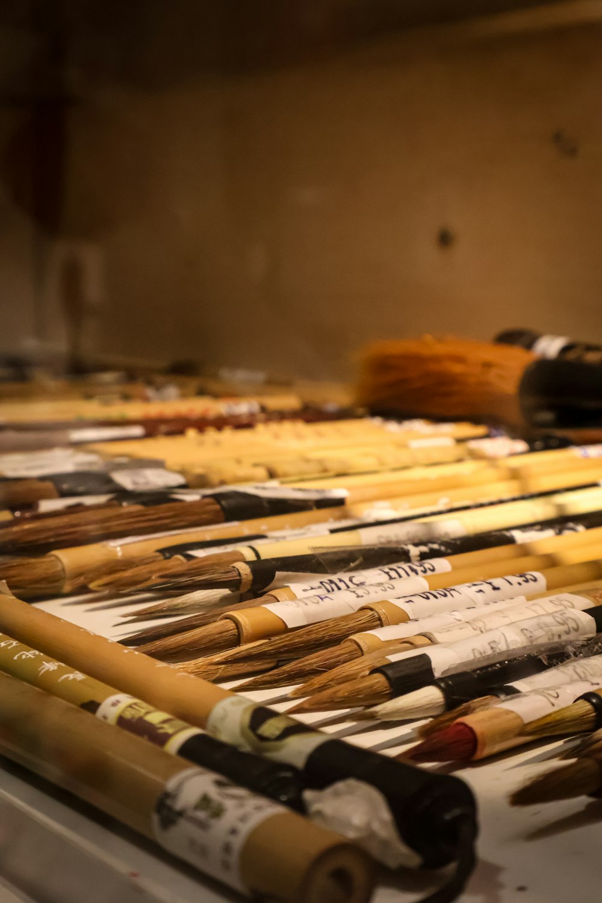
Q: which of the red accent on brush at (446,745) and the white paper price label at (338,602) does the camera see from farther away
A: The white paper price label is deeper.
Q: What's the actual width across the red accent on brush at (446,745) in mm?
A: 10 mm
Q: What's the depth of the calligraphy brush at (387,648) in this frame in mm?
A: The camera is 545 mm from the calligraphy brush at (387,648).
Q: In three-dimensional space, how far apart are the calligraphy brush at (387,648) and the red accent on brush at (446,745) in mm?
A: It comes to 67 mm.
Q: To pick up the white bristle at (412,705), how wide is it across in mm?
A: It's about 9 mm across.
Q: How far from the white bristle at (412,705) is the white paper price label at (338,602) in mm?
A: It's about 103 mm.
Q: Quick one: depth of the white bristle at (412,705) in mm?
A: I'd estimate 506 mm.
